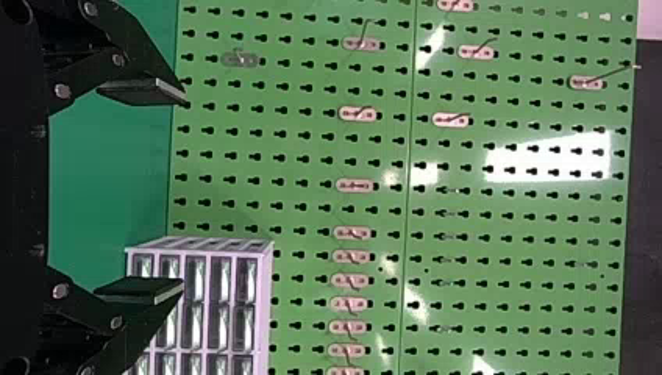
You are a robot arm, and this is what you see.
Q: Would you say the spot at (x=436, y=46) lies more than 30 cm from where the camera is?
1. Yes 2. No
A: 1.
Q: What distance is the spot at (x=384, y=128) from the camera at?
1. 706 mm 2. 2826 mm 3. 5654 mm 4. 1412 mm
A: 1.
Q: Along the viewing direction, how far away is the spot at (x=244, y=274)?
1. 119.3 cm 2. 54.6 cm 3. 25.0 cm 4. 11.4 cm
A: 2.
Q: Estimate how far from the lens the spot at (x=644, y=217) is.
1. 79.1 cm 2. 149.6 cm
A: 1.
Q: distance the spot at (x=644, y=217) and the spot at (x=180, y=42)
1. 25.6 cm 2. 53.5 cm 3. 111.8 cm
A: 3.
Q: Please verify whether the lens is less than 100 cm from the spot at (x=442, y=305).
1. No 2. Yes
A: 2.
